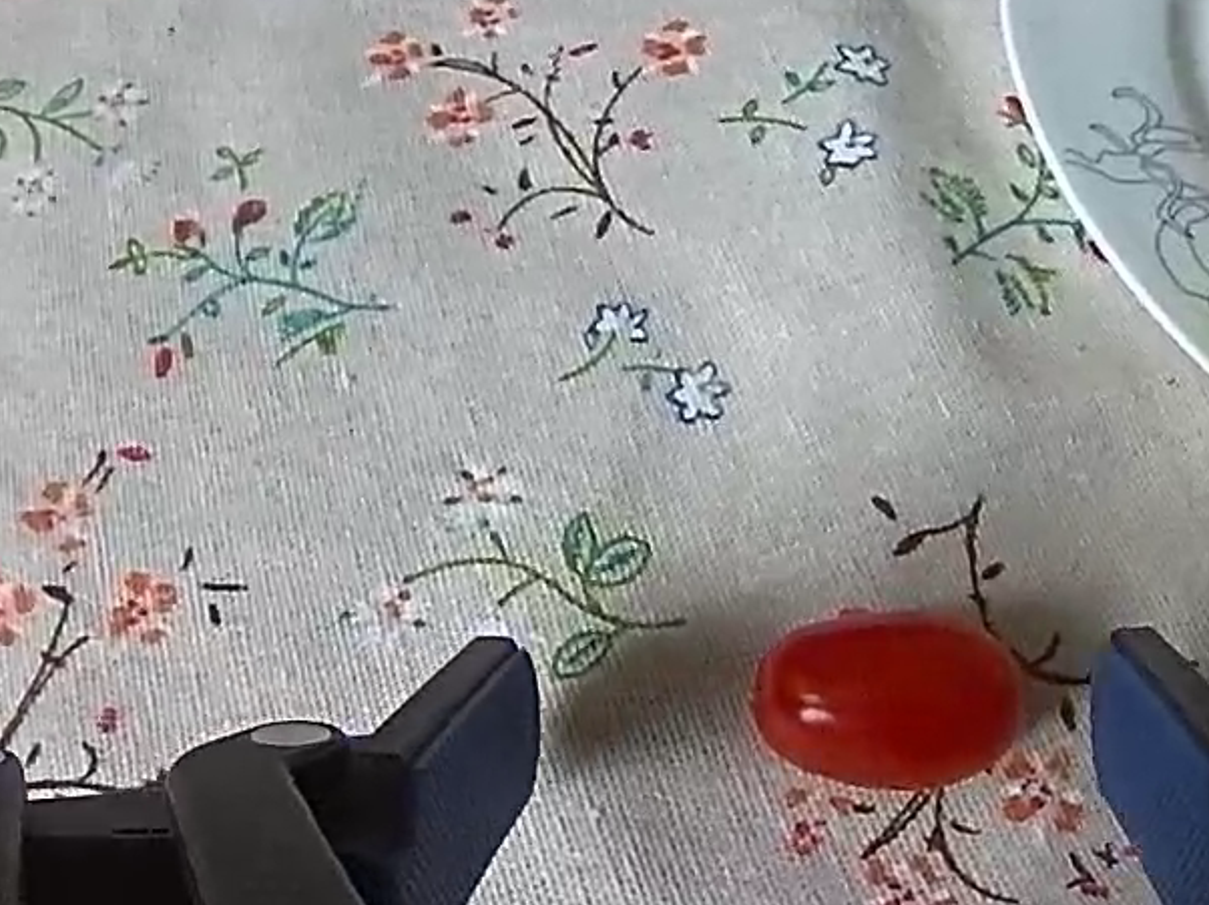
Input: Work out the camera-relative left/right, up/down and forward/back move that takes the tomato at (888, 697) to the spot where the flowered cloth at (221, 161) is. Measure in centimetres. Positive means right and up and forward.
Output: (-10.1, +6.6, +5.6)
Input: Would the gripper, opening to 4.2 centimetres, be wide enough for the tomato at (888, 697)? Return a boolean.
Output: true
